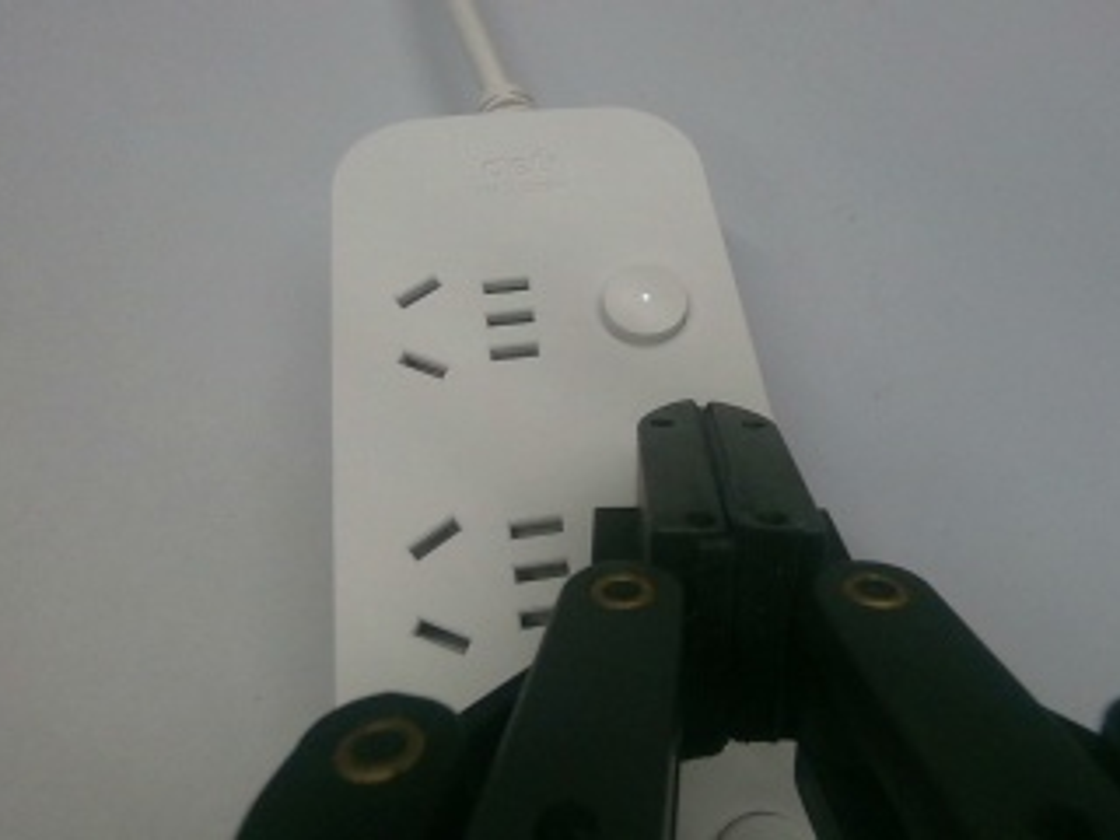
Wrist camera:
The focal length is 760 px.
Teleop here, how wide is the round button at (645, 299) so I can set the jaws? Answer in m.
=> 0.014 metres
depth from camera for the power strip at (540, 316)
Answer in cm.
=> 12.2 centimetres
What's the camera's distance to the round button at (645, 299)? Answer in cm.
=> 12.3 centimetres
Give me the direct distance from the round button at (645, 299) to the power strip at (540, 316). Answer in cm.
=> 1.7 centimetres
